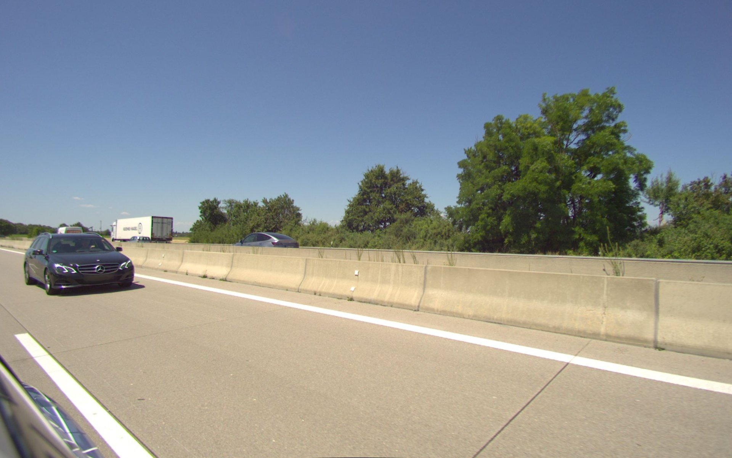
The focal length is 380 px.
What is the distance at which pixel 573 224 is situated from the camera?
99.3 feet

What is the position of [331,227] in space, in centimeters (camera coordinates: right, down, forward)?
(-380, 1, 4926)

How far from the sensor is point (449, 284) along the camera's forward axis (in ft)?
22.5

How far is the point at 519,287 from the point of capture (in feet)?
20.0

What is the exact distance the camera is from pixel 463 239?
3355cm

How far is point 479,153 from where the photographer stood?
32158mm

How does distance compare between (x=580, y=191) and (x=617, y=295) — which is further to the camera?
(x=580, y=191)

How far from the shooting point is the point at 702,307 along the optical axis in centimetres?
463

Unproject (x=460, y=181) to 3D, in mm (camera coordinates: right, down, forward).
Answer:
(9873, -4443, 37592)

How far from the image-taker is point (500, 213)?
3189 centimetres

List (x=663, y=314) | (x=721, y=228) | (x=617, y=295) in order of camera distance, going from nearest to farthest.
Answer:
(x=663, y=314) → (x=617, y=295) → (x=721, y=228)

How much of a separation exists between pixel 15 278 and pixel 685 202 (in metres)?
36.2

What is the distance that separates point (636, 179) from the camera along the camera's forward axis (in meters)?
26.7

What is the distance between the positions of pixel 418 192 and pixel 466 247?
53.1 ft

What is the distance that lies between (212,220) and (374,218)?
38048mm

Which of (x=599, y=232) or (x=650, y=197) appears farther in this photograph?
(x=650, y=197)

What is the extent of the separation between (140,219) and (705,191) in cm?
5846

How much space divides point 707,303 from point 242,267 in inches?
405

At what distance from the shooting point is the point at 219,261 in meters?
12.3

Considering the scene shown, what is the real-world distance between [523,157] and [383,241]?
15.5 m

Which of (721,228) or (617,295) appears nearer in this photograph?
(617,295)

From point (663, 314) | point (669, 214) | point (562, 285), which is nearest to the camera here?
point (663, 314)

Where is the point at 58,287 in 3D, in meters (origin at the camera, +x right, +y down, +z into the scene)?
(-8.46, 1.62, 10.66)
